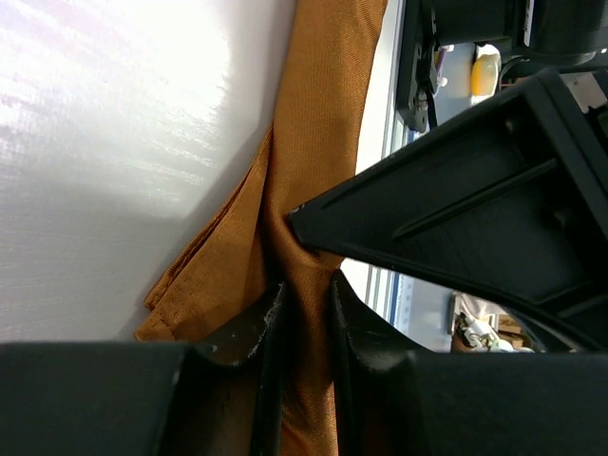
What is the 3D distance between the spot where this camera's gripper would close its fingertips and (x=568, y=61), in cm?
25.5

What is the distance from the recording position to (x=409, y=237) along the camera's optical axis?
115 mm

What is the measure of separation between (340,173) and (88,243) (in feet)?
0.290

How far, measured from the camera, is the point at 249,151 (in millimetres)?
129

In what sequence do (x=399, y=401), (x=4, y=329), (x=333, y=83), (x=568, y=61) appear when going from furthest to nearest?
1. (x=568, y=61)
2. (x=333, y=83)
3. (x=4, y=329)
4. (x=399, y=401)

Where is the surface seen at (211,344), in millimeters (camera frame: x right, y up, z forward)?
(-21, -24, 78)

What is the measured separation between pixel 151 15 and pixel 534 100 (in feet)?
0.328

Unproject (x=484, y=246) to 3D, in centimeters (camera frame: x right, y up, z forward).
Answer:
(5.2, -0.5, 11.0)

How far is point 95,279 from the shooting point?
83 mm

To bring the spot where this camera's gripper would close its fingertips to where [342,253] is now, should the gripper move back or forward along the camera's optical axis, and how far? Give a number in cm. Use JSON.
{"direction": "back", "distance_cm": 3.0}

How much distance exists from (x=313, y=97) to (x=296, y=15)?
34mm

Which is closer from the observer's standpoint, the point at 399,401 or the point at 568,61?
the point at 399,401

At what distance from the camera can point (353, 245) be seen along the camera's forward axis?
0.388 feet

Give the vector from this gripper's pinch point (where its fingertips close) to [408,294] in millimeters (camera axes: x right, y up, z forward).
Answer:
(97, -43, 208)

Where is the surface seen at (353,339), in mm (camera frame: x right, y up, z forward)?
(10, -24, 82)

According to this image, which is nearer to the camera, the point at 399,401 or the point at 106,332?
the point at 399,401

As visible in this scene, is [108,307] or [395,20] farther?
[395,20]

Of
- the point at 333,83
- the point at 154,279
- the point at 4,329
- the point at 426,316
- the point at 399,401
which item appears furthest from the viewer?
the point at 426,316

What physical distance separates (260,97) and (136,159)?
0.057m

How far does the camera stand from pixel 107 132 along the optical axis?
8.2 cm

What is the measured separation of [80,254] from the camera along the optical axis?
7.9 centimetres

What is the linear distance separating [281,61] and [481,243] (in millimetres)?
98

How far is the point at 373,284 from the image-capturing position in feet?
0.873

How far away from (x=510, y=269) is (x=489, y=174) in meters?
0.029

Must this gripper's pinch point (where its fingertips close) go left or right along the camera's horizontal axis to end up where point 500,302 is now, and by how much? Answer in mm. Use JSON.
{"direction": "right", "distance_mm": 57}

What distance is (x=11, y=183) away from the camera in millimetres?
67

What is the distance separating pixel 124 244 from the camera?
0.291 feet
